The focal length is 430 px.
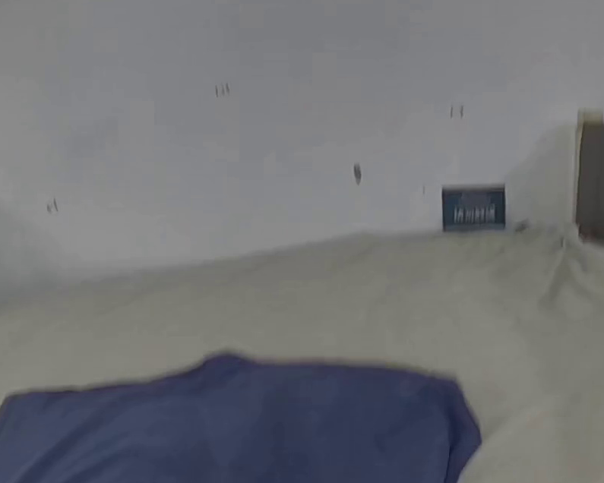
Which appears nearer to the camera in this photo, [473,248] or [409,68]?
[473,248]

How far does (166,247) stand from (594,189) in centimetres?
117.5

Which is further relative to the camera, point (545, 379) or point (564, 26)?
point (564, 26)

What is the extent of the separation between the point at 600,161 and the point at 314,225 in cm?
75.7

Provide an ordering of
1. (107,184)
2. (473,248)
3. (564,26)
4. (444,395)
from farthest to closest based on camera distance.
1. (107,184)
2. (564,26)
3. (473,248)
4. (444,395)

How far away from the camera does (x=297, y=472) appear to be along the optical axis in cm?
33.7

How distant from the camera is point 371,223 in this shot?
1.198m

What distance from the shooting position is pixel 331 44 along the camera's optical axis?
3.632ft

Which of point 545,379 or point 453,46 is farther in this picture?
point 453,46

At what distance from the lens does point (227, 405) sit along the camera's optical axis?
44.8cm

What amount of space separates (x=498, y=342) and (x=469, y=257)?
37.4 centimetres

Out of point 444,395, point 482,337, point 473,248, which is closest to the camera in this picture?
point 444,395

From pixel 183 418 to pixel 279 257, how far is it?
25.42 inches

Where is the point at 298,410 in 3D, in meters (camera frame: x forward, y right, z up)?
(0.405, -0.007, -0.164)

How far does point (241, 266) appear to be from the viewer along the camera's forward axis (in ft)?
3.471

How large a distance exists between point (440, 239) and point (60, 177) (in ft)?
3.864

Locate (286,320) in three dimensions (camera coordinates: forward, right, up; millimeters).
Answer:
(677, -26, -122)

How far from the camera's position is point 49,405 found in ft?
1.806

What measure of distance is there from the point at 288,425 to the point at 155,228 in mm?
1029

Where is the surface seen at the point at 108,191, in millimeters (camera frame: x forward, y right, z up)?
(1293, -599, 181)

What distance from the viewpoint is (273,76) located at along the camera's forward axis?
114.9cm

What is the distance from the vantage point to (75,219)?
4.373ft

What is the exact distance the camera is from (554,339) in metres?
0.465
